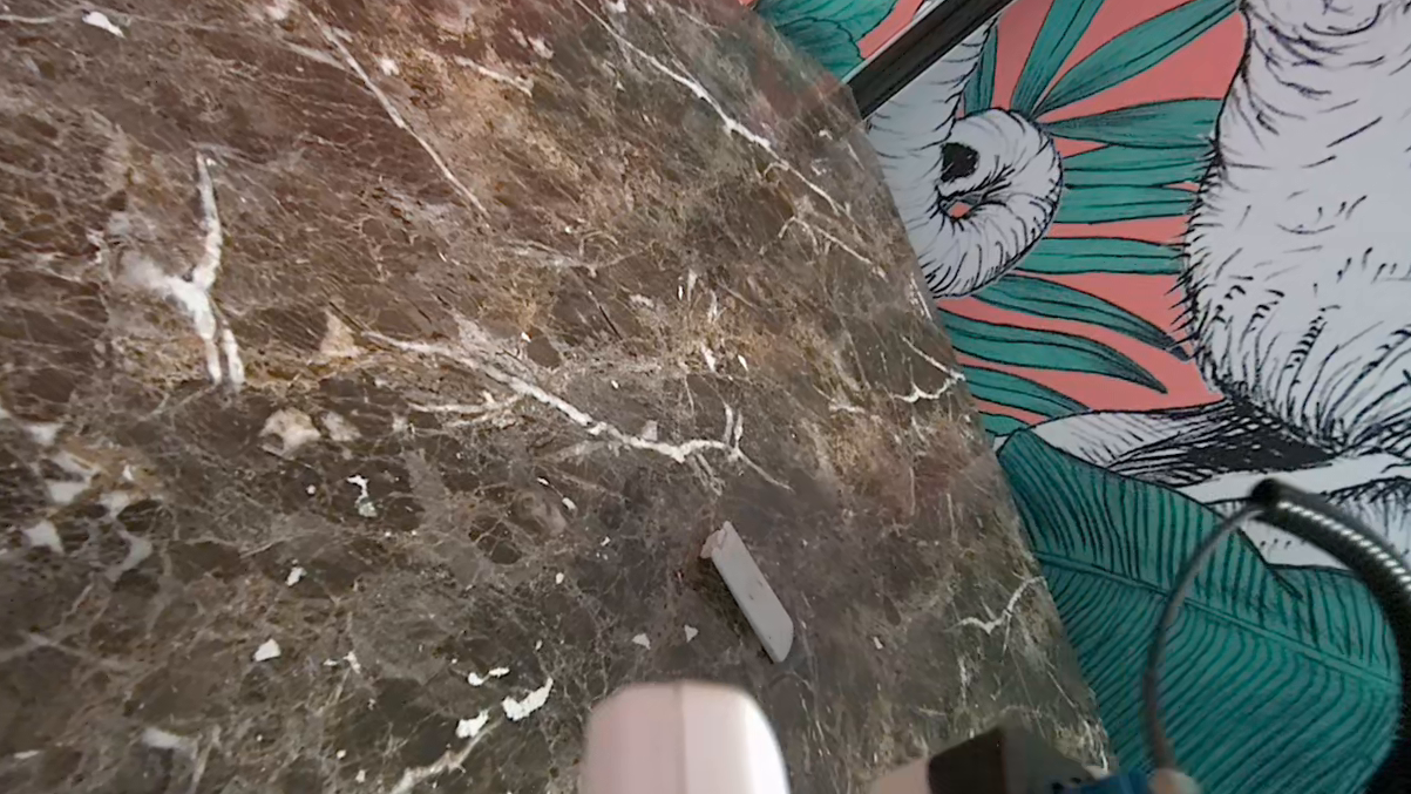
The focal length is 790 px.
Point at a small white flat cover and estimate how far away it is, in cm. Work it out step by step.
Pixel: (747, 590)
Endpoints: (712, 532), (790, 651)
Size in the image = sqrt((790 - 712)^2 + (651 - 532)^2) = 142 px
True size ≈ 6.4 cm
Depth = focal length * true size / size in the image = 790 * 6.4 / 142 = 35.6 cm
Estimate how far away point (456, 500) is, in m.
0.255
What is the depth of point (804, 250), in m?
0.539
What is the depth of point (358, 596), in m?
0.220
